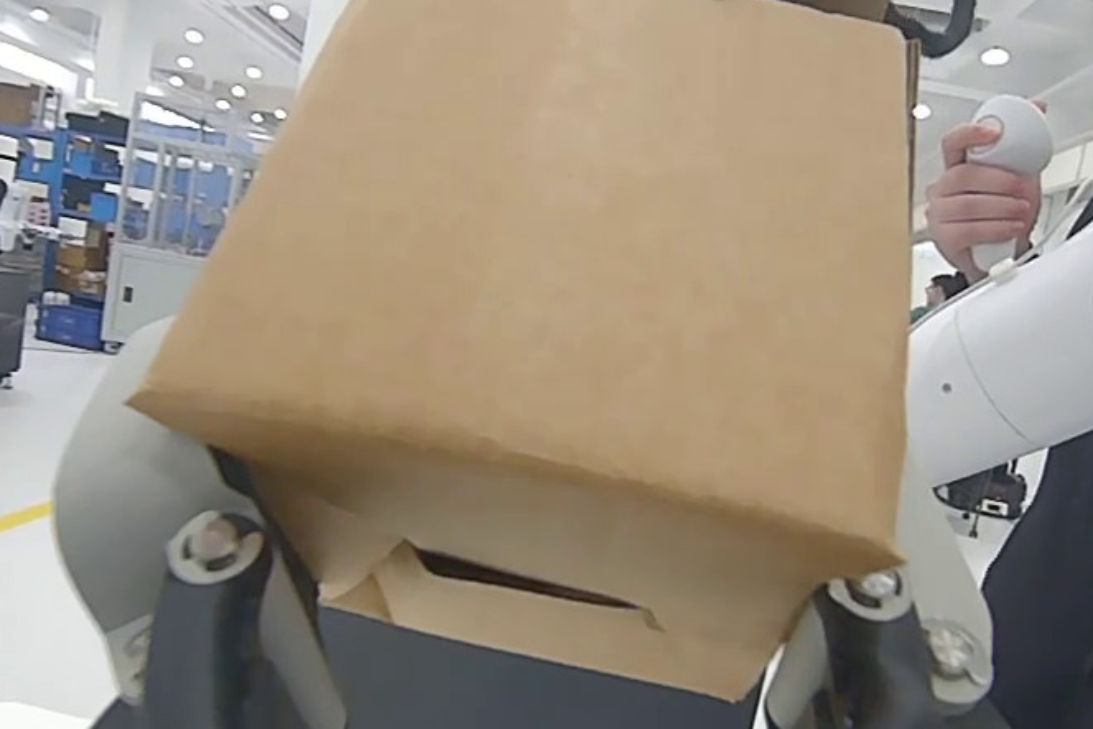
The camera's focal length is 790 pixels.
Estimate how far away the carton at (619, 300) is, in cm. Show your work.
Physical span ~ 8.0 cm
Opposite edges: (221, 238), (904, 346)
Apparent span = sqrt((904 - 221)**2 + (346 - 238)**2) = 691 px
Depth = focal length * physical span / apparent span = 790 * 8.0 / 691 = 9.1 cm
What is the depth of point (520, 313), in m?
0.087
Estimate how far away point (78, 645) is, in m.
1.991
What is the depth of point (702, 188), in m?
0.096
